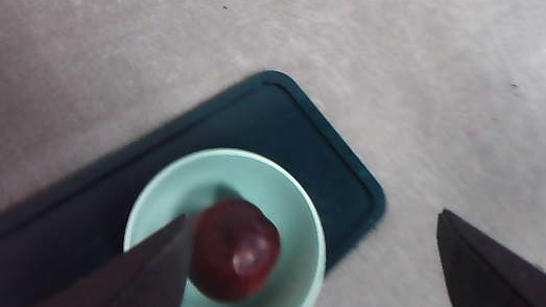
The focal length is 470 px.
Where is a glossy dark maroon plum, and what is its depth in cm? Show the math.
Position in the image: (236, 241)
Edge pixels: (231, 299), (239, 198)
Apparent size = sqrt((239 - 231)^2 + (299 - 198)^2) = 101 px
True size: about 6.2 cm
Distance = focal length * true size / apparent size = 470 * 6.2 / 101 = 28.9 cm
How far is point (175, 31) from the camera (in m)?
0.415
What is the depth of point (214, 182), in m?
0.341
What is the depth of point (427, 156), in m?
0.450
